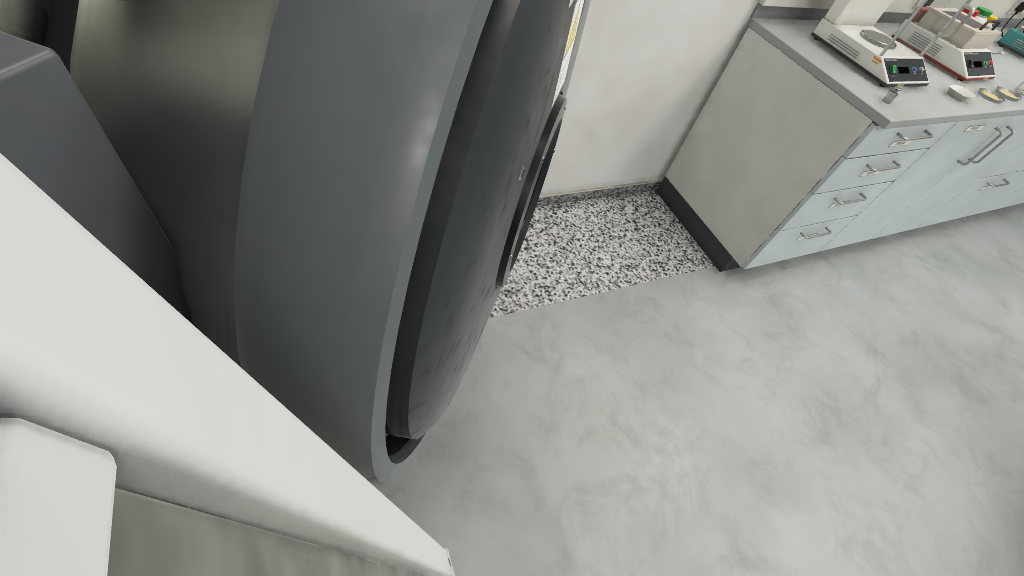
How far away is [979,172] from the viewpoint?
2164 mm

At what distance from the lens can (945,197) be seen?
2.269m

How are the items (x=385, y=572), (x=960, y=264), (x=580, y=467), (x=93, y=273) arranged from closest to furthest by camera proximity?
(x=93, y=273) → (x=385, y=572) → (x=580, y=467) → (x=960, y=264)

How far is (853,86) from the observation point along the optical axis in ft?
5.040

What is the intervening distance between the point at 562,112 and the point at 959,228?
137.11 inches

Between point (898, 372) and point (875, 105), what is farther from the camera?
point (898, 372)

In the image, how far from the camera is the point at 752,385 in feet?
5.880

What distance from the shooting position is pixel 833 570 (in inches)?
55.86

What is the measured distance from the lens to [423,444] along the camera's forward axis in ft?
4.660

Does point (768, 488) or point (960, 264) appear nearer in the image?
point (768, 488)

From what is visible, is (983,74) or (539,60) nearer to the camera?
(539,60)

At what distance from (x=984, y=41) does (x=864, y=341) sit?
4.167 feet

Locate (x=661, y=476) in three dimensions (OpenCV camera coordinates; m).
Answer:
(0.495, 0.624, 1.500)

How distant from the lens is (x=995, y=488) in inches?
67.37

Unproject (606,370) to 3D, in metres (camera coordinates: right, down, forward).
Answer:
(0.356, 0.311, 1.709)

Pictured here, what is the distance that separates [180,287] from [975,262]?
3.700 metres

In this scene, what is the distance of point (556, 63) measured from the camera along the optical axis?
46.0 centimetres

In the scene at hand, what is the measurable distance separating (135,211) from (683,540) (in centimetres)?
157.1

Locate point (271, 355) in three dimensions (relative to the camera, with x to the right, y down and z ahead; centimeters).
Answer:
(-16.6, 4.7, 31.3)

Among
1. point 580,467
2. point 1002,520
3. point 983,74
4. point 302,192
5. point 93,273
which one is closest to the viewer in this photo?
point 93,273

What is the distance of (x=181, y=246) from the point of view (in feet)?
1.154

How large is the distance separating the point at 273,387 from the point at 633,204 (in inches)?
87.74

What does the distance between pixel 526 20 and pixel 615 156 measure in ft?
6.337
